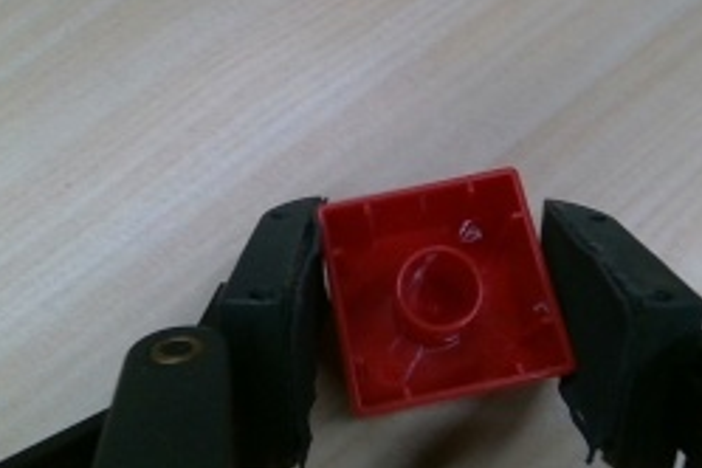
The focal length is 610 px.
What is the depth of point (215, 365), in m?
0.07
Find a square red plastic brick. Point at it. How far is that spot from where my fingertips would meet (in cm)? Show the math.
Where the fingertips would meet: at (432, 260), depth ≈ 11.4 cm
Square red plastic brick: at (452, 334), depth ≈ 8.4 cm
Forward = object depth − fingertip depth = 8.4 − 11.4 = -3.0 cm
Right of the fingertips ≈ 0.0 cm
Down from the fingertips ≈ 0.8 cm
Total distance = √(forward² + right² + down²) = √((-3.0)² + 0.0² + 0.8²) = 3.1 cm
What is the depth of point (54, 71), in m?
0.13
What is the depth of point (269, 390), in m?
0.07
